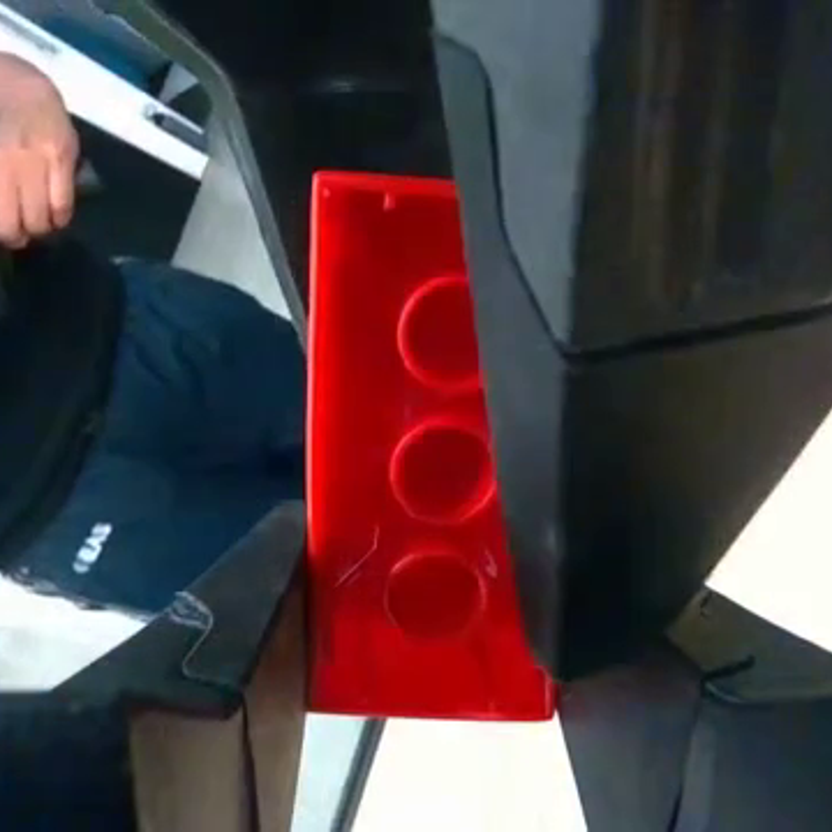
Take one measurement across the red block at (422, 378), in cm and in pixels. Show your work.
Physical size: about 6.2 cm
Opposite edges: (416, 178), (433, 716)
Size in pixels = sqrt((433 - 416)^2 + (716 - 178)^2) = 538 px
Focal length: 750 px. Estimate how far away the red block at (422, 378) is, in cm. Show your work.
Distance from the camera = focal length * physical size / size in pixels = 750 * 6.2 / 538 = 8.6 cm
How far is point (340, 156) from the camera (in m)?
0.100
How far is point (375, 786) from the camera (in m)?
0.506
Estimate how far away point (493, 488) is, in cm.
8.3
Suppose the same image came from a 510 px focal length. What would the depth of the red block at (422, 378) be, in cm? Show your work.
Distance from the camera = focal length * physical size / size in pixels = 510 * 6.2 / 538 = 5.9 cm
